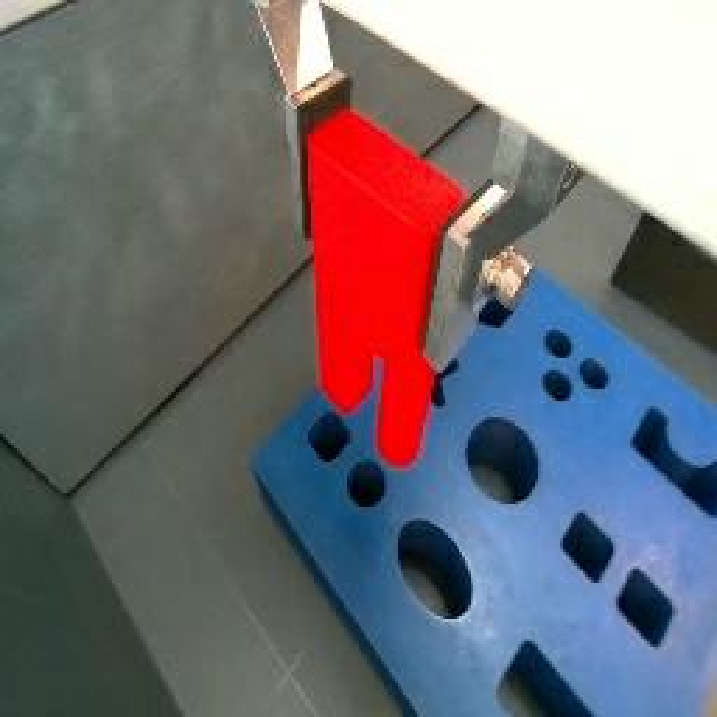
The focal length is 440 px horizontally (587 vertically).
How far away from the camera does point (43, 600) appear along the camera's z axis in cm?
22.4

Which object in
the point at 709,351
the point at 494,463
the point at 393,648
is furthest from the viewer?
the point at 709,351

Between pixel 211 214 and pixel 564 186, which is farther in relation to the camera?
pixel 211 214

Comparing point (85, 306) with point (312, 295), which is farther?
point (312, 295)

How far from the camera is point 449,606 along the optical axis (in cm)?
27.4

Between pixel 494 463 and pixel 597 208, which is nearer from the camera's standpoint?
pixel 494 463

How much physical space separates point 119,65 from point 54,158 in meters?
0.07

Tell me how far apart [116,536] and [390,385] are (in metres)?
0.24

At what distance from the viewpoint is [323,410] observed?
28.2 cm

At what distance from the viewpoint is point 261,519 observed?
0.30 m

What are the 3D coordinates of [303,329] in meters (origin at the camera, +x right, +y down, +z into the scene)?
(-0.039, -0.021, 0.377)

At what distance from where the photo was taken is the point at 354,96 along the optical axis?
1.383 ft

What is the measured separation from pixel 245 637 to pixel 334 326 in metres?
0.18

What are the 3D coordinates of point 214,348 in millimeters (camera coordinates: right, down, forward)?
(-112, -8, 362)

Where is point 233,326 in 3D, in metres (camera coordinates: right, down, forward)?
(-0.098, -0.022, 0.369)

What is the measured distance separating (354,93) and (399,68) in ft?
0.20

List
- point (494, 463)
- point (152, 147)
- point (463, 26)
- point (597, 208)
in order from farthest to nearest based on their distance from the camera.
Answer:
point (597, 208)
point (152, 147)
point (494, 463)
point (463, 26)

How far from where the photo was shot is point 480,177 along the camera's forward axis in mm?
462

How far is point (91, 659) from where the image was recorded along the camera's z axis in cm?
22.3

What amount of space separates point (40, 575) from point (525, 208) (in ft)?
0.89

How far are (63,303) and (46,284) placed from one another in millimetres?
14

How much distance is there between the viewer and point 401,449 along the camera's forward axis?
190 mm

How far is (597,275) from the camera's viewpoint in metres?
0.40
